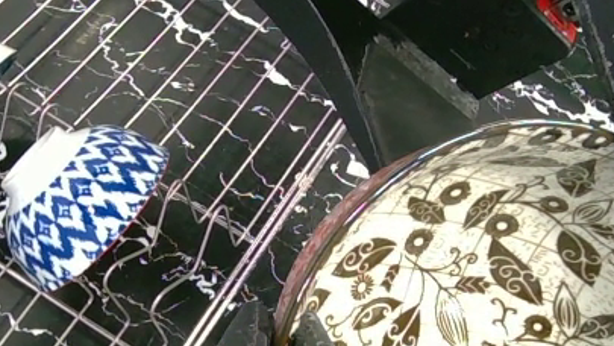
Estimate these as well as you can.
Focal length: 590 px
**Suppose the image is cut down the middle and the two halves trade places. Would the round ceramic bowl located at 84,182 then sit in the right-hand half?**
Yes.

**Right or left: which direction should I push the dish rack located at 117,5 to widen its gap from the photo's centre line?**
Left.

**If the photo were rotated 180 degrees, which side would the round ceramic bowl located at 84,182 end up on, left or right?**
Right.

